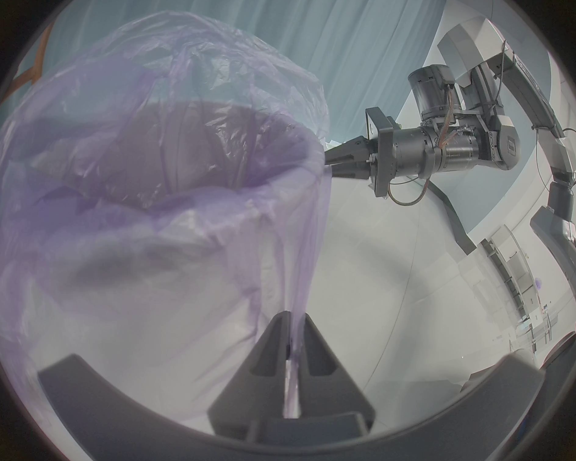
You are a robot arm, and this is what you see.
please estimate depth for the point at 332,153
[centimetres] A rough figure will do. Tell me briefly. Around 17 centimeters.
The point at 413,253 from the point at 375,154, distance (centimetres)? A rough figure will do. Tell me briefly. About 50 centimeters apart.
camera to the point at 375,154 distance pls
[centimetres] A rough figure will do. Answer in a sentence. The camera is 15 centimeters from the point at 375,154.
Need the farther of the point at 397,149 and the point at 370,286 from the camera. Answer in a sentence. I'd go with the point at 370,286.
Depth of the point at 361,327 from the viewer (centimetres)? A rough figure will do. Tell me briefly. Looks like 25 centimeters.
